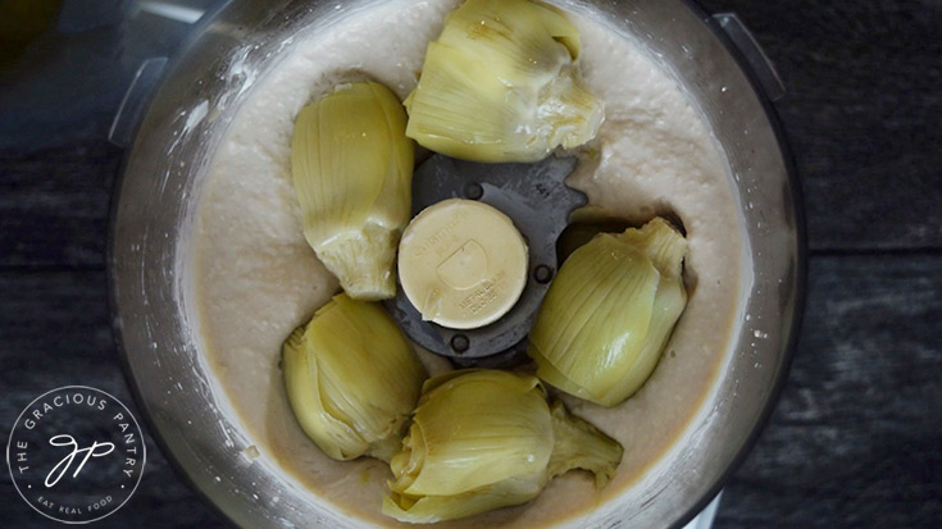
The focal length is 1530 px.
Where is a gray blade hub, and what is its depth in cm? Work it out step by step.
Location: (527, 214)
Edges: (455, 358), (524, 165)
Span in pixels = √((524 - 455)² + (358 - 165)²) = 205 px
True span ≈ 6.2 cm
Distance = focal length · true span / span in pixels = 1530 · 6.2 / 205 = 46.3 cm
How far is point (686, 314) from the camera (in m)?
0.448
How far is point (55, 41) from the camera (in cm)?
56.1
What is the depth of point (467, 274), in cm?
44.5
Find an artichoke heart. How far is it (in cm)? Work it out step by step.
Location: (488, 446)
Edges: (391, 466), (614, 441)
Span in pixels = √((614 - 391)² + (466 - 441)²) = 224 px
True span ≈ 6.4 cm
Distance = focal length · true span / span in pixels = 1530 · 6.4 / 224 = 43.7 cm
